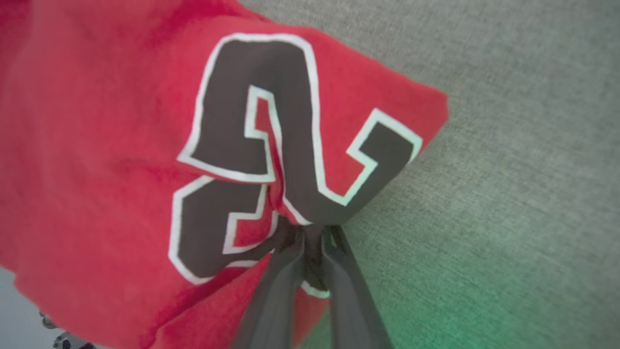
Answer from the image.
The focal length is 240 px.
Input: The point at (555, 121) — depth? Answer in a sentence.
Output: From where the picture was taken, the point at (555, 121) is about 7 cm away.
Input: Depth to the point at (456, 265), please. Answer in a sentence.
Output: The z-distance from the camera to the point at (456, 265) is 8 cm.
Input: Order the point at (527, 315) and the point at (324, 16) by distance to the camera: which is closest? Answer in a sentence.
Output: Of the point at (527, 315) and the point at (324, 16), the shallower in depth is the point at (527, 315).
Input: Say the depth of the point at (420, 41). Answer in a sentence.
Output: The camera is separated from the point at (420, 41) by 9 cm.
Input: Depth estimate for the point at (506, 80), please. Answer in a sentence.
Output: By my estimate, the point at (506, 80) is 8 cm from the camera.
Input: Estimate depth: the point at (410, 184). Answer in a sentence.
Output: From the lens, the point at (410, 184) is about 8 cm away.
